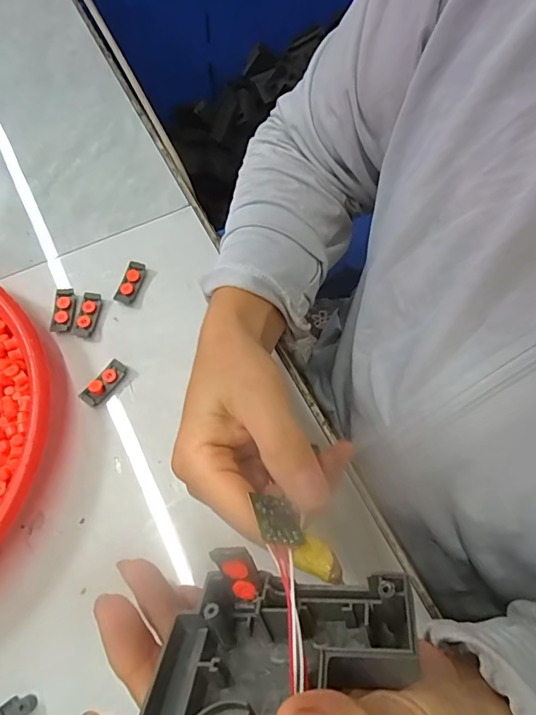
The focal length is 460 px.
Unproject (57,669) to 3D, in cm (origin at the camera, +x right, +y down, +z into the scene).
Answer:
(-11.6, 17.2, 25.2)

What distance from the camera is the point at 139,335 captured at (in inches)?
13.07

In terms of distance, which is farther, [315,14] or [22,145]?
[315,14]

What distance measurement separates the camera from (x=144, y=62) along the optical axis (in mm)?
754

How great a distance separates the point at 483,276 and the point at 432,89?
90 millimetres

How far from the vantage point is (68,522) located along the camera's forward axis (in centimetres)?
28.1

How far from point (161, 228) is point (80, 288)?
0.081 metres

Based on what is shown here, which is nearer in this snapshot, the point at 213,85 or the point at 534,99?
the point at 534,99

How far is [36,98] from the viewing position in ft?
1.418

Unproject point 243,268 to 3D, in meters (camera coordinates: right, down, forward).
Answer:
(-0.014, -0.052, 0.269)

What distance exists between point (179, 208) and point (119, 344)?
5.20 inches

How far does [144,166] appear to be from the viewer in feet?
1.310

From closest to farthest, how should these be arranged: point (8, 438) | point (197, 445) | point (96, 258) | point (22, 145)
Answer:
point (197, 445)
point (8, 438)
point (96, 258)
point (22, 145)

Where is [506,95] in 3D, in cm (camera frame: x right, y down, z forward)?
(8.9, -9.8, 17.2)

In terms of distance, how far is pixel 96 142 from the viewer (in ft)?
1.335

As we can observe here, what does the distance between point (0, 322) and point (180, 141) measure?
2.066ft

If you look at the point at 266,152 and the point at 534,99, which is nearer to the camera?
the point at 534,99

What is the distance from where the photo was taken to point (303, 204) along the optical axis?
30.9 cm

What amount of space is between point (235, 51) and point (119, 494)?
807 mm

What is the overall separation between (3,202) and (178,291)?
0.563 feet

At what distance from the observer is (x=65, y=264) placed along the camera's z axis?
13.91 inches

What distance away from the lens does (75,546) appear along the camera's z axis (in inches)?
10.85

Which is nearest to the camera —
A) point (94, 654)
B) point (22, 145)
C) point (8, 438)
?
point (94, 654)
